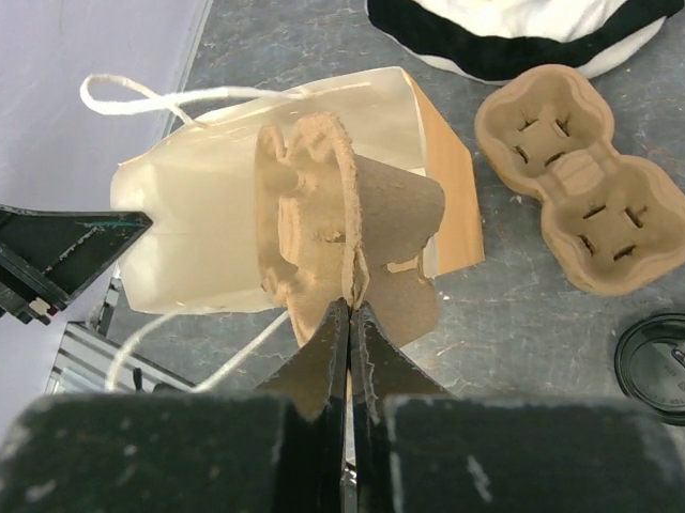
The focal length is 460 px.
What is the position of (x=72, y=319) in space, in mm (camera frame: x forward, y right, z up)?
(738, -427, -99)

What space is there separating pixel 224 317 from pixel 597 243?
0.446 metres

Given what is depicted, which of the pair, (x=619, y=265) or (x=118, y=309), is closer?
(x=619, y=265)

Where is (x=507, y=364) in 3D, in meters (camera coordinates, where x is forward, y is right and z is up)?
(0.461, 0.167, -0.110)

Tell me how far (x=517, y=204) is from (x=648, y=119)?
14.5 cm

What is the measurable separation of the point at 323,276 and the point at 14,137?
2.004 feet

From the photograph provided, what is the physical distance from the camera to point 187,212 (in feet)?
1.061

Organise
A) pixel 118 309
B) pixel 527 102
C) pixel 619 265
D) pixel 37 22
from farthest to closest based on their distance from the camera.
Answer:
pixel 118 309
pixel 37 22
pixel 527 102
pixel 619 265

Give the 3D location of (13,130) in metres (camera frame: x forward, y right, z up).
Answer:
(0.597, -0.420, 0.160)

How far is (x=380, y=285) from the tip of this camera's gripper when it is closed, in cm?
2.4

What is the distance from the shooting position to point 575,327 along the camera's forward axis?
0.441 metres

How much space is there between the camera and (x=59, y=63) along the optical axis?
0.621 metres

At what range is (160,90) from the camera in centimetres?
72.9

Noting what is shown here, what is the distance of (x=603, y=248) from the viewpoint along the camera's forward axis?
0.413m

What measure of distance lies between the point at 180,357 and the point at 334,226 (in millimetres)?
530

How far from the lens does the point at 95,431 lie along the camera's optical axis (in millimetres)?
33

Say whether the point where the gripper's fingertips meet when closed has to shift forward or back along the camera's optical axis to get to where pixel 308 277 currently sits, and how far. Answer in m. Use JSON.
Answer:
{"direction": "forward", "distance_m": 0.034}

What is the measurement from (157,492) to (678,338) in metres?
0.475

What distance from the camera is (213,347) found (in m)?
0.613

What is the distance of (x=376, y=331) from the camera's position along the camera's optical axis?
0.113 metres

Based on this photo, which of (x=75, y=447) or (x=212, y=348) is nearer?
(x=75, y=447)

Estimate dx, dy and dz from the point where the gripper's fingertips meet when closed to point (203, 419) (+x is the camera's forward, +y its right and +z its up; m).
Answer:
(-0.116, -0.012, 0.006)

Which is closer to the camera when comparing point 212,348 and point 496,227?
point 496,227

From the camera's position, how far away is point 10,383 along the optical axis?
68.4cm

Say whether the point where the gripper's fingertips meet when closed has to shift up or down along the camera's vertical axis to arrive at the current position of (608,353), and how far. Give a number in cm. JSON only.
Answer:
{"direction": "down", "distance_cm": 7.4}

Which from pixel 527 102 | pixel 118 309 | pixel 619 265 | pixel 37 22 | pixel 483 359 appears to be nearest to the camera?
pixel 619 265

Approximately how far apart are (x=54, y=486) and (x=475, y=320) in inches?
18.91
